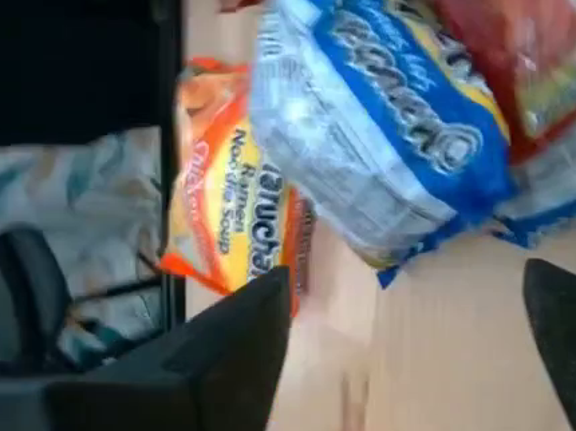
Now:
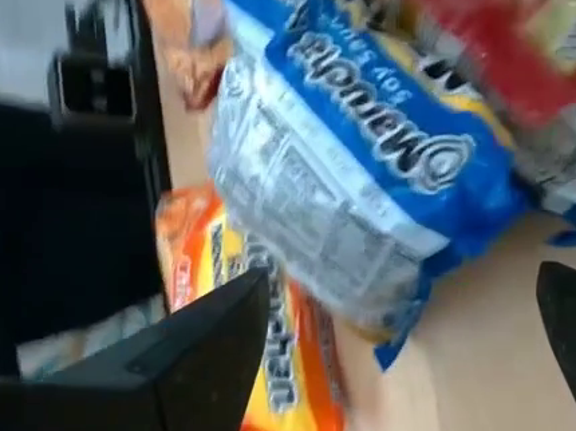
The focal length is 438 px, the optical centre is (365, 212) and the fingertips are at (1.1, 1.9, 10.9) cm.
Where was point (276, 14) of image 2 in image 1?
out of view
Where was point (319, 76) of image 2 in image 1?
[360, 63]
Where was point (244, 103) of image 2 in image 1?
[287, 66]
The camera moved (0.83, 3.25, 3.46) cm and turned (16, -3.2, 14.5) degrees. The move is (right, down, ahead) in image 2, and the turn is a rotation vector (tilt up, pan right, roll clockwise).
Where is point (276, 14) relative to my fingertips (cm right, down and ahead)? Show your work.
Match in image 1: out of view, so can't triangulate
Depth ≈ 11.9 cm
Right of the camera = (x - centre x) · depth / focal length = (276 - 365) · 11.9 / 438 = -2.4 cm
Down from the camera = (y - centre y) · depth / focal length = (14 - 212) · 11.9 / 438 = -5.4 cm
Offset = (right, down, depth) - fingertips = (-2.4, -5.4, 11.9) - (1.1, 1.9, 10.9) = (-3.5, -7.3, 1.0) cm
If I closed now, would that point be between the fingertips? no
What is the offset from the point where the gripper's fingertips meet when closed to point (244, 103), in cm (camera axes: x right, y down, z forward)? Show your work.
Match in image 1: (287, 66)
Lens distortion: small
Without the rotation = (287, 66) rotated by (-16, 3.2, -14.5) degrees = (298, 212)
Shift in y = 212 - 103 = 109 px
Pixels from centre = 212 - 212 = 0 px
Depth = (focal length · move down - pixels from centre · move ahead) / shift = (438 · 3.25 - 0 · 3.46) / 109 = (1423.5 - 0) / 109 = 1423.5 / 109 = 13.1 cm
Right of the camera = (x - centre x) · depth / focal length = (244 - 365) · 13.1 / 438 = -3.6 cm
Down from the camera = (y - centre y) · depth / focal length = (103 - 212) · 13.1 / 438 = -3.3 cm
Offset = (right, down, depth) - fingertips = (-3.6, -3.3, 13.1) - (1.1, 1.9, 10.9) = (-4.7, -5.2, 2.2) cm
If I closed now, would that point be between the fingertips? no
